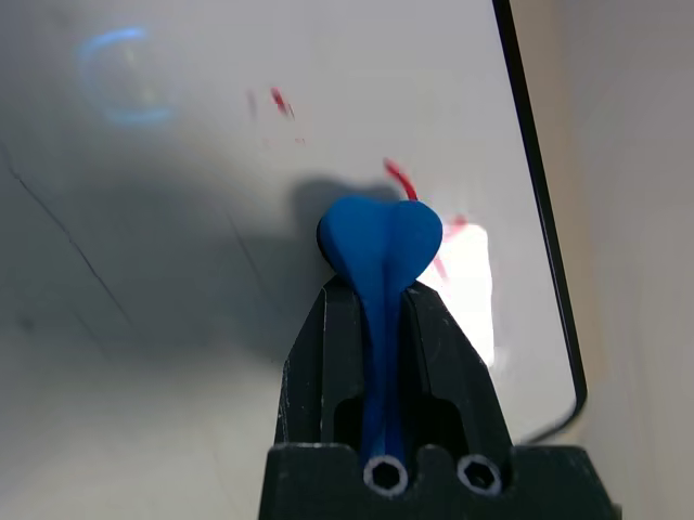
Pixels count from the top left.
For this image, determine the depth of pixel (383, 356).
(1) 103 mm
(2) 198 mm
(1) 103 mm
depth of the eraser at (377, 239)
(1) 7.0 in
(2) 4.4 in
(2) 4.4 in
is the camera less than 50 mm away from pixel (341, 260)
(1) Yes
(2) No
(2) No
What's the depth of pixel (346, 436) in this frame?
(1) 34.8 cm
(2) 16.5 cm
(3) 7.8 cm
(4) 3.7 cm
(3) 7.8 cm
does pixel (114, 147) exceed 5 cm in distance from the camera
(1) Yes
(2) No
(1) Yes
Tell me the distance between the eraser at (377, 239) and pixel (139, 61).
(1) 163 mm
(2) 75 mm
(2) 75 mm
